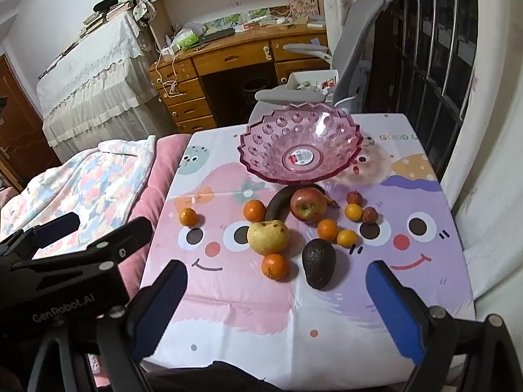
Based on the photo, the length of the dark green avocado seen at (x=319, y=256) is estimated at 8 cm.
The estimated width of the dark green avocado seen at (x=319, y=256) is 5 cm.
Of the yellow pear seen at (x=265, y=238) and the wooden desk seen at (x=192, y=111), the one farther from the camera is the wooden desk.
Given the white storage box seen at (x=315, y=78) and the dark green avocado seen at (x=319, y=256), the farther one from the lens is the white storage box.
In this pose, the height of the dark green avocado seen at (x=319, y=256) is 5 cm.
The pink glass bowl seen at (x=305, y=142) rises 6 cm from the table.
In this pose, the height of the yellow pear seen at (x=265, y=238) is 6 cm.
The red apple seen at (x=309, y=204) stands 6 cm high.
